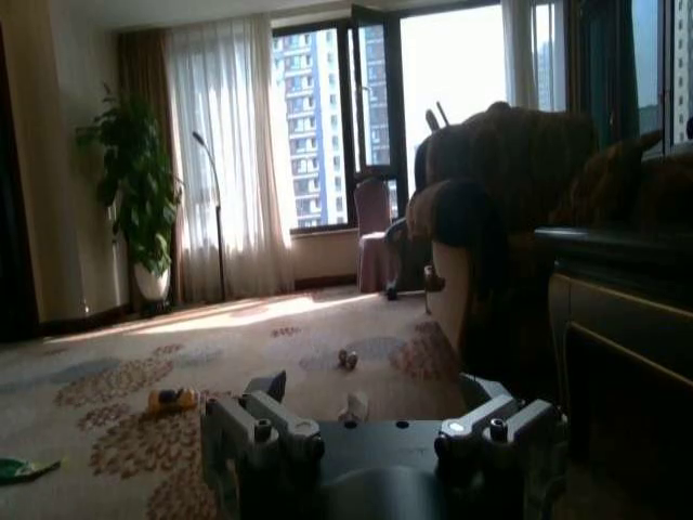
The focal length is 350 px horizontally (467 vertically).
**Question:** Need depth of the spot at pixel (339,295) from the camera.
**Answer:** About 348.9 cm.

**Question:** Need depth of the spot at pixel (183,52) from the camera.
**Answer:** About 390.8 cm.

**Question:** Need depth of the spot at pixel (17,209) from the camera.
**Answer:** About 305.5 cm.

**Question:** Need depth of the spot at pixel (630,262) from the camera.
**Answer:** About 74.3 cm.

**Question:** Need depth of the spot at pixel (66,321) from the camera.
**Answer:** About 318.5 cm.

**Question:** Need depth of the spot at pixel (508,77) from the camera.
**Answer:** About 378.9 cm.

